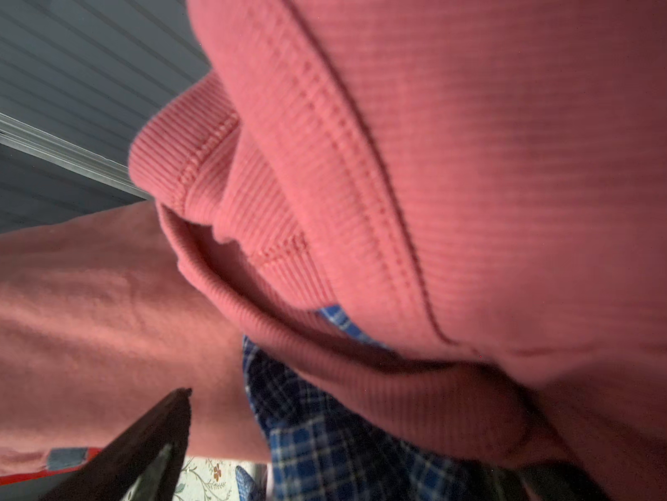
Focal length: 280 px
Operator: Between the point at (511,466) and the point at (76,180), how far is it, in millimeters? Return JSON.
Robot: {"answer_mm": 951}
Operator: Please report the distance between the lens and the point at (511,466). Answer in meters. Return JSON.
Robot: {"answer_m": 0.065}
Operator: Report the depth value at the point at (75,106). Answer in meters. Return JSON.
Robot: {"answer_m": 0.549}
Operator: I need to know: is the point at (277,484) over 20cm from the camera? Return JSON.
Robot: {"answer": false}
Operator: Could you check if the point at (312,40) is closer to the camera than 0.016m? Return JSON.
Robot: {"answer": false}
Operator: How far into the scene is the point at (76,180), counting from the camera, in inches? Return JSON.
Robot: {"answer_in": 27.3}
